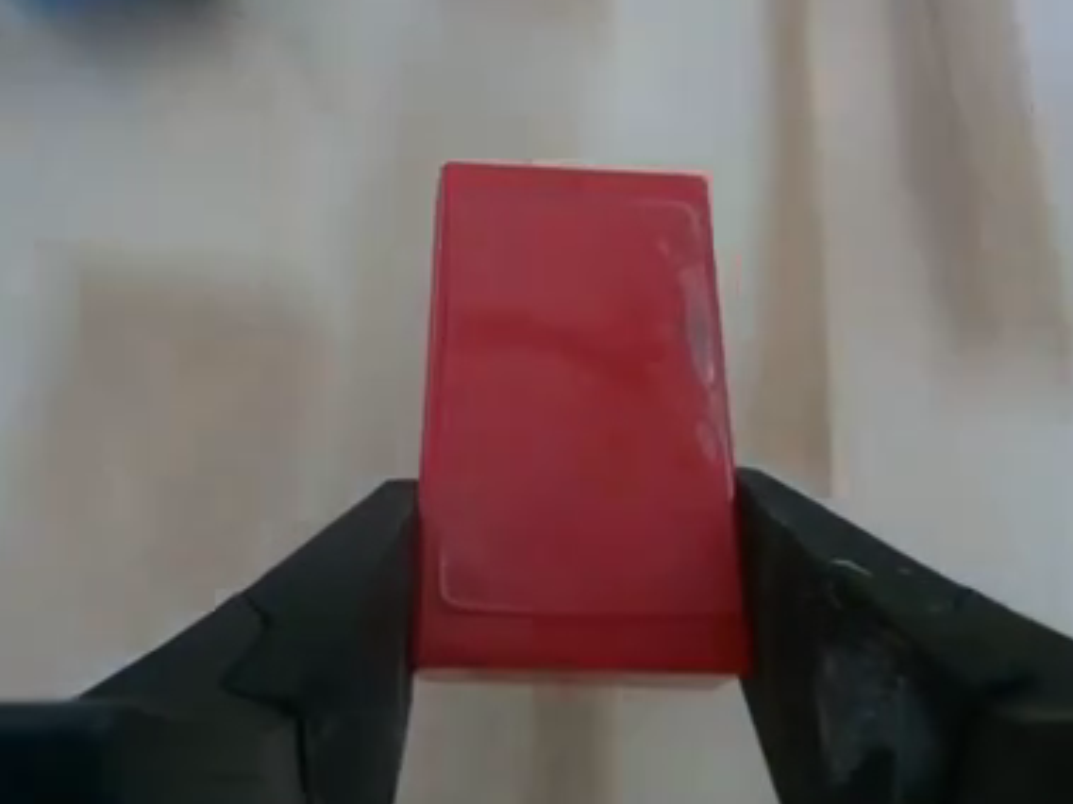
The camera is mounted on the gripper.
I'd like to know the width of the flat red block. Tell me briefly.
=> From the image, the width of the flat red block is estimated at 3.3 centimeters.
